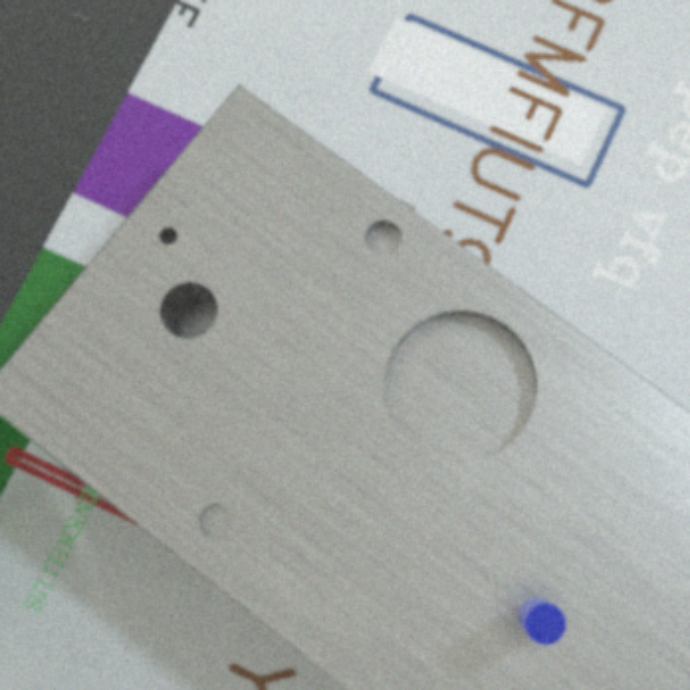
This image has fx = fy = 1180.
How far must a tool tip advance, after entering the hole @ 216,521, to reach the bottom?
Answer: Around 4 mm
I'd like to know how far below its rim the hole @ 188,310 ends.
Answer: Around 22 mm
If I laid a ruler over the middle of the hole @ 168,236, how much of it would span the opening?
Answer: Around 5 mm
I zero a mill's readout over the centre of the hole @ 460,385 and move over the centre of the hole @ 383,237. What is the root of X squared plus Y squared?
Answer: Around 44 mm
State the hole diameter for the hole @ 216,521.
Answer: Around 9 mm
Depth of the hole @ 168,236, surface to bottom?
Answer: Around 8 mm
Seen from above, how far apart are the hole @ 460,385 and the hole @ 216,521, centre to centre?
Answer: Around 70 mm
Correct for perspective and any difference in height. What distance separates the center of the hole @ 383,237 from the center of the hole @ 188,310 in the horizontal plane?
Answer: Around 54 mm
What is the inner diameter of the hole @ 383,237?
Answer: Around 10 mm
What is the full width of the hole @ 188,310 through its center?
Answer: Around 15 mm
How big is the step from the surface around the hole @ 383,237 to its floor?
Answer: Around 6 mm
